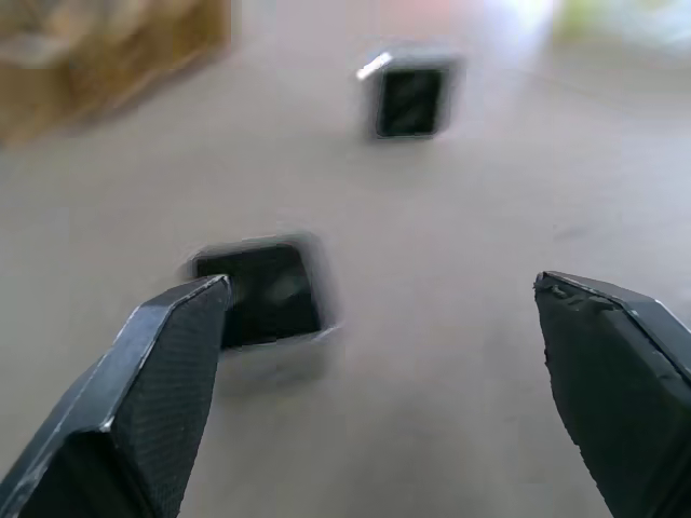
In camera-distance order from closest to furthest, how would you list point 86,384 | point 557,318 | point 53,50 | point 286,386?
1. point 86,384
2. point 557,318
3. point 286,386
4. point 53,50

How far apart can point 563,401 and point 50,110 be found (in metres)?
0.25

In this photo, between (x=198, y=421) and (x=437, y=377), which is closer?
(x=198, y=421)

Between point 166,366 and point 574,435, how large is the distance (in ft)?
0.25

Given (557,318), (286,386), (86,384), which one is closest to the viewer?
(86,384)

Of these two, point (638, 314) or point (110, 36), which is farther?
point (110, 36)

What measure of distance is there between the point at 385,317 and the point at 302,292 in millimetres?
30

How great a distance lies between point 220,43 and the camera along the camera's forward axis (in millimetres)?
277

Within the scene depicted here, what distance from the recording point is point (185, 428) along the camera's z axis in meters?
0.07

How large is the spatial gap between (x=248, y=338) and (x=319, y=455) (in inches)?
1.31

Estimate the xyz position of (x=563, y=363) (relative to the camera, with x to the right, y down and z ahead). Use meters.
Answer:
(0.045, 0.022, 0.085)

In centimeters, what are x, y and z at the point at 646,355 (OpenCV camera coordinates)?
(4.6, 1.5, 6.3)

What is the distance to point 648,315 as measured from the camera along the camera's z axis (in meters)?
0.07

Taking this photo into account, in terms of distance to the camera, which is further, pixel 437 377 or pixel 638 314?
pixel 437 377

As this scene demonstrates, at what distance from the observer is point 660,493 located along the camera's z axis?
6.0 centimetres

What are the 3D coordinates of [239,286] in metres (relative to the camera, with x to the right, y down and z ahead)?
(-0.028, 0.008, 0.117)

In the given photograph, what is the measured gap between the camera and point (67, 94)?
20.9 centimetres

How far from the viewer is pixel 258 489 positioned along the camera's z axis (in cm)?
8.9

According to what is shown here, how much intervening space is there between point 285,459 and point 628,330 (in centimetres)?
7.5

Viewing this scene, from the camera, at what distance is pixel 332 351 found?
12.3 centimetres

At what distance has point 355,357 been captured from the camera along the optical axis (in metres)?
0.12

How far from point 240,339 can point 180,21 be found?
218mm

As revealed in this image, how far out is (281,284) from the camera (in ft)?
0.39
